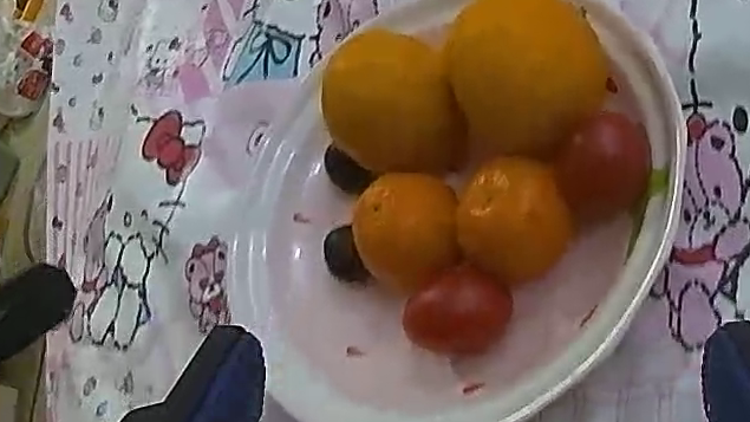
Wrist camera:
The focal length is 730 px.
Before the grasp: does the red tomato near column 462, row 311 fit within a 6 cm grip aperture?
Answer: yep
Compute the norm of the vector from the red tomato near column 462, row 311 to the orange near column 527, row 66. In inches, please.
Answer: 3.4 in
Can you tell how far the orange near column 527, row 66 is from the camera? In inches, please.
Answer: 9.6 in
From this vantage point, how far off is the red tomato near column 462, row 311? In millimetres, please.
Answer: 243 mm
